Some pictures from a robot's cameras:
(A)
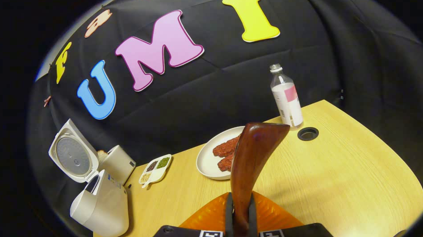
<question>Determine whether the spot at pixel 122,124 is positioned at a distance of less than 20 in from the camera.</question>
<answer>nope</answer>
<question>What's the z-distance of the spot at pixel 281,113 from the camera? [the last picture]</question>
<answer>12.8 in</answer>
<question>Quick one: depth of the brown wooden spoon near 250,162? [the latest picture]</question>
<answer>3.3 in</answer>
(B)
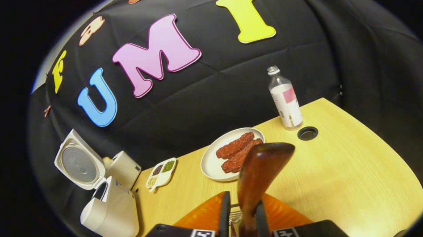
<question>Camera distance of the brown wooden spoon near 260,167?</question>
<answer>2.9 in</answer>
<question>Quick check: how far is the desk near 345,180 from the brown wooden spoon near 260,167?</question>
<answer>8.5 in</answer>
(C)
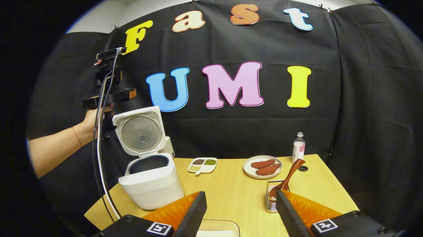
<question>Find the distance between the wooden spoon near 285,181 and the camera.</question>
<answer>14.6 in</answer>
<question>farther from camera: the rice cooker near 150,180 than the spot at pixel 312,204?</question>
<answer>yep</answer>
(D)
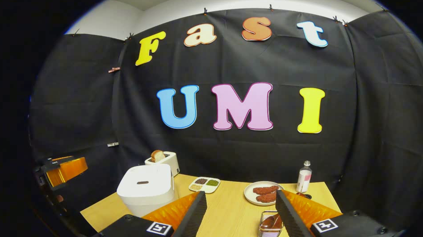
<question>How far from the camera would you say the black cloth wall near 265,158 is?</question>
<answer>30.5 in</answer>
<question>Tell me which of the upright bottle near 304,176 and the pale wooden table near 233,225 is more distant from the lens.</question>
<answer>the upright bottle</answer>
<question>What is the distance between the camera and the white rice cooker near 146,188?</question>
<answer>17.1 in</answer>
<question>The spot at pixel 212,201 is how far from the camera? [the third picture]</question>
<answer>18.1 in</answer>
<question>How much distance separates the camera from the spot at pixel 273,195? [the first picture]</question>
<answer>7.7 in</answer>
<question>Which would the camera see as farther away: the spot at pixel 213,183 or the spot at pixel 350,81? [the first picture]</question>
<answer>the spot at pixel 350,81</answer>
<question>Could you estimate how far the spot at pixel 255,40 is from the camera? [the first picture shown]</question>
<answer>17.8 in</answer>
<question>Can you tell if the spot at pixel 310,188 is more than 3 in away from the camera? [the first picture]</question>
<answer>yep</answer>
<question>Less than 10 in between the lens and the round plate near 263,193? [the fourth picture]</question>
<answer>nope</answer>
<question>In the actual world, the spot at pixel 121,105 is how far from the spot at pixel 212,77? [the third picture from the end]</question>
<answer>18.1 in</answer>
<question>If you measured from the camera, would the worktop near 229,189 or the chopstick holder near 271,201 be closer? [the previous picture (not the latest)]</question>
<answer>the chopstick holder</answer>
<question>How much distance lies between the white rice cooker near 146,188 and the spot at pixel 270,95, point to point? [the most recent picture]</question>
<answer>31.0 in</answer>
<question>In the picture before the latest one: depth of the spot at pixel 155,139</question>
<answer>25.2 in</answer>
